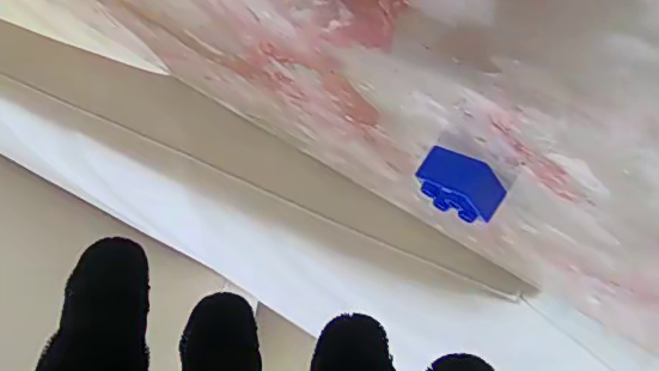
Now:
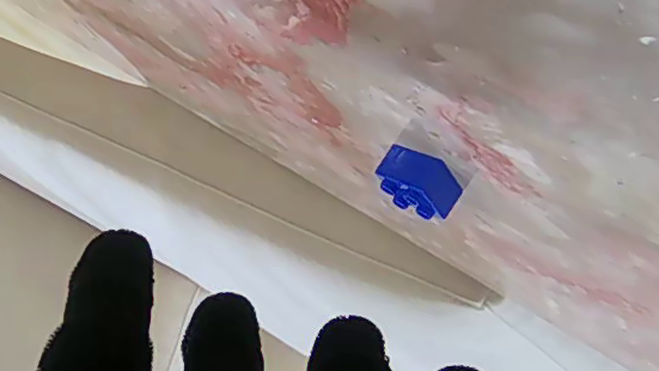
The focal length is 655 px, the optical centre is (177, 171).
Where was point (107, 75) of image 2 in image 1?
[128, 64]
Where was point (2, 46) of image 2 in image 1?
[23, 37]
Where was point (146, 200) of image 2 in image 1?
[170, 191]
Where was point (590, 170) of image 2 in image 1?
[655, 185]
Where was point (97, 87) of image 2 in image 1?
[118, 77]
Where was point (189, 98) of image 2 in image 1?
[214, 89]
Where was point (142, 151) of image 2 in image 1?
[166, 142]
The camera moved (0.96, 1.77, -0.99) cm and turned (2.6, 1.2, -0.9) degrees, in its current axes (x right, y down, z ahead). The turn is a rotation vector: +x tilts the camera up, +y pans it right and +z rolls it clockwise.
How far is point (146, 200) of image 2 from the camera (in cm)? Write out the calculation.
Match in image 1: (170, 191)
Lens distortion: small
Corrected for the turn = (170, 191) rotated by (-2.6, -1.2, 0.9) degrees = (156, 221)
Shift in y = 221 - 200 = 21 px
Pixels from centre = 221 - 171 = 50 px
Depth = (focal length × move down - pixels from centre × move ahead) / shift = (655 × 1.77 - 50 × (-0.99)) / 21 = (1159.35 - (-49.5)) / 21 = 1208.85 / 21 = 57.6 cm
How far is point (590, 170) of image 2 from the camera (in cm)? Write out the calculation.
Match in image 1: (655, 185)
Lens distortion: small
Corrected for the turn = (655, 185) rotated by (-2.6, -1.2, 0.9) degrees = (635, 222)
Shift in y = 222 - 170 = 52 px
Pixels from centre = 222 - 171 = 51 px
Depth = (focal length × move down - pixels from centre × move ahead) / shift = (655 × 1.77 - 51 × (-0.99)) / 52 = (1159.35 - (-50.49)) / 52 = 1209.84 / 52 = 23.3 cm
